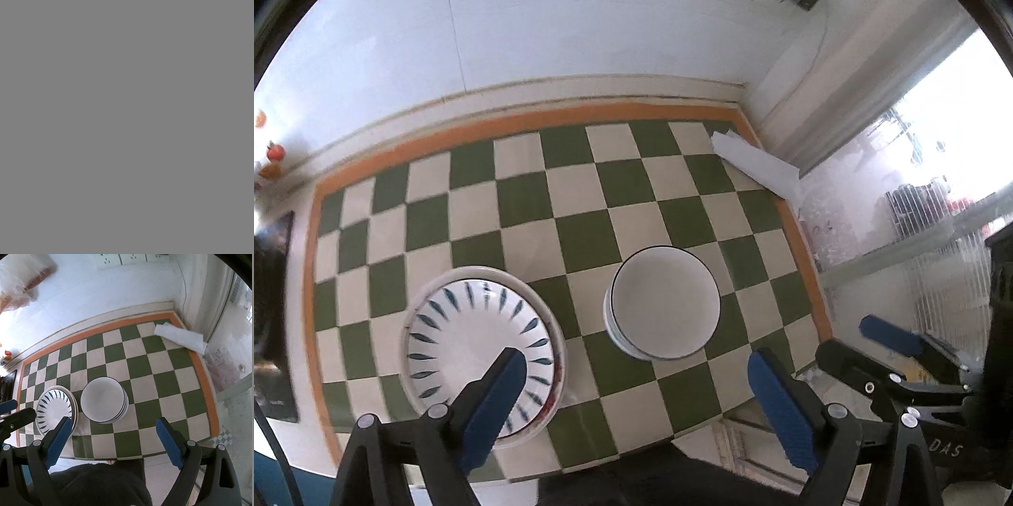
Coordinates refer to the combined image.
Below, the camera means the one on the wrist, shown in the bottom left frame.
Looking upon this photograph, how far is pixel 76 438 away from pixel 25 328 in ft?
1.786

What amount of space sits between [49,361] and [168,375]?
1.624 feet

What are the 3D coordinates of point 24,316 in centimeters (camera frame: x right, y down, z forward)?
(-42.1, -28.7, 32.1)

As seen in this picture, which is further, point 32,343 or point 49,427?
point 32,343

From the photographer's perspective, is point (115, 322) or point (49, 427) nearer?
point (49, 427)

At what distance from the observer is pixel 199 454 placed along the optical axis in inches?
2.35

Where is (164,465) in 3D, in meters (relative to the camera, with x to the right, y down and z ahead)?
(0.369, 0.748, 0.833)

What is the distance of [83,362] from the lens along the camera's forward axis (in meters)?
0.419

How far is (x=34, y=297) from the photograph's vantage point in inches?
10.53

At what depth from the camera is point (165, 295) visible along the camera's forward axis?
388mm

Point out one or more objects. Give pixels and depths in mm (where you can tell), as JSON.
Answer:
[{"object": "folded white paper", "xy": [180, 338], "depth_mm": 367}, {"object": "bowls", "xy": [103, 400]}]

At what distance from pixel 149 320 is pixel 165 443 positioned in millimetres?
454

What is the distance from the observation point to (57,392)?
1.209ft

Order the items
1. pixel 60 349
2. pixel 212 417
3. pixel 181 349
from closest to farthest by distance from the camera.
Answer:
1. pixel 212 417
2. pixel 181 349
3. pixel 60 349

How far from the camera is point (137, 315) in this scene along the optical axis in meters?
0.456

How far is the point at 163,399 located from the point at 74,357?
358mm

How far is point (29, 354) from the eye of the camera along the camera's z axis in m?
0.536

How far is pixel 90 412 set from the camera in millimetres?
265
